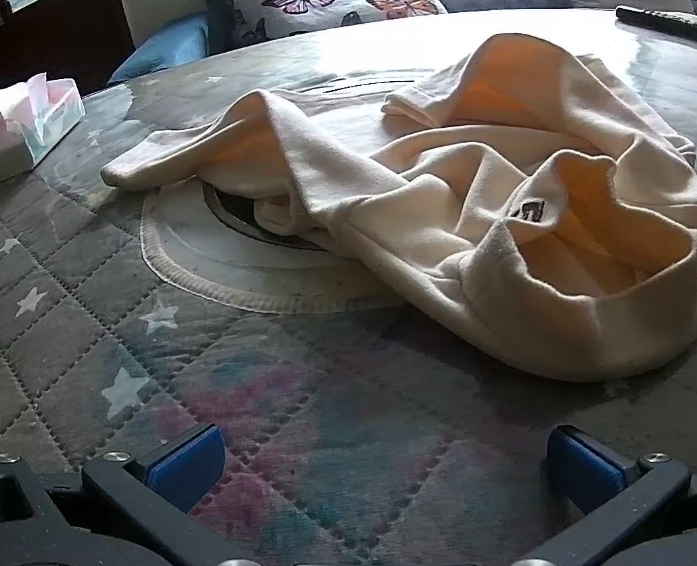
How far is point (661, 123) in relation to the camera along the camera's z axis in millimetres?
286

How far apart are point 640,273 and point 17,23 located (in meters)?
2.614

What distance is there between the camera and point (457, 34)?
504 mm

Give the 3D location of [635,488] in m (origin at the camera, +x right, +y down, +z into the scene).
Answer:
(0.053, 0.038, 0.077)

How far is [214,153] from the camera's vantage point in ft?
1.039

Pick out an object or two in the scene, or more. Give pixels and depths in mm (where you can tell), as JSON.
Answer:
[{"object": "pale round mat", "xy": [220, 271], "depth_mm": 248}, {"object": "small dark logo", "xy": [527, 211]}, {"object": "cream garment", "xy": [450, 208], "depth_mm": 228}]

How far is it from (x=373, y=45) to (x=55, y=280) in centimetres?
40.0

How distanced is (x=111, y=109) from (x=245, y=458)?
490 mm

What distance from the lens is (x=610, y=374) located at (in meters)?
0.158

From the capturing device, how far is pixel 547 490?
139mm

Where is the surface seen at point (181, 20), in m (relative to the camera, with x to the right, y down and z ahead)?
(-0.621, -0.953, 1.582)

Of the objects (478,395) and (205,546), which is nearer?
(205,546)

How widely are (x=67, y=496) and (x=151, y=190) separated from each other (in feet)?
0.921

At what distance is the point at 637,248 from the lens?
0.561 ft

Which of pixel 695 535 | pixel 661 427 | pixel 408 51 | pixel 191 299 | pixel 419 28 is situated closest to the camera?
pixel 695 535

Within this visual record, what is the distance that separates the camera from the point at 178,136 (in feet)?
1.192

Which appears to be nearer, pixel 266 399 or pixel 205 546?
pixel 205 546

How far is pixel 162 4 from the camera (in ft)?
5.529
